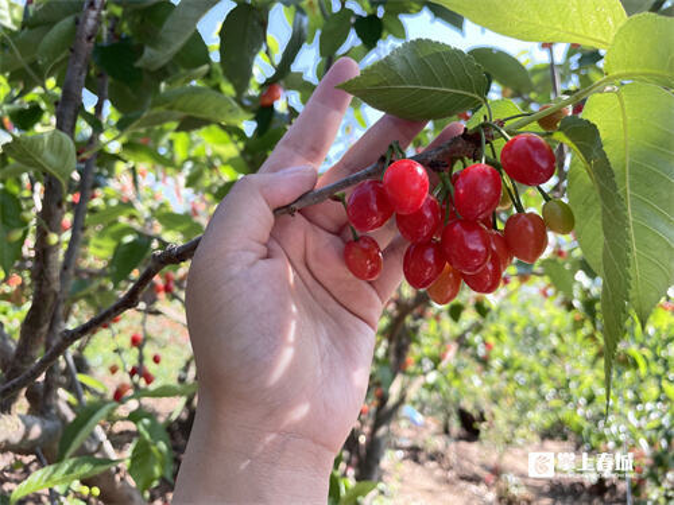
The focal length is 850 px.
Operator: Who's closer to the camera, the cherry fruit cluster at (457,220) or the green leaf at (612,234)?
Robot: green leaf
Operator: If you stretched a string from the green leaf at (612,234) straight to the ripe cherry at (477,191), how long would it be, in centimetres?
Robot: 5.4
Operator: Which of these is closer to the viewer: point (301,174) or the ripe cherry at (477,191)?
Robot: ripe cherry at (477,191)
Operator: Work out how far the cherry fruit cluster at (457,220) is from point (309,423). Give it in centimetres.
Robot: 14.7
Operator: Under 74 cm from the camera, point (388,127)? (Y/N)
Robot: Y
Operator: How far is point (301,174) located from point (258,334), in centimetres?
Robot: 8.1
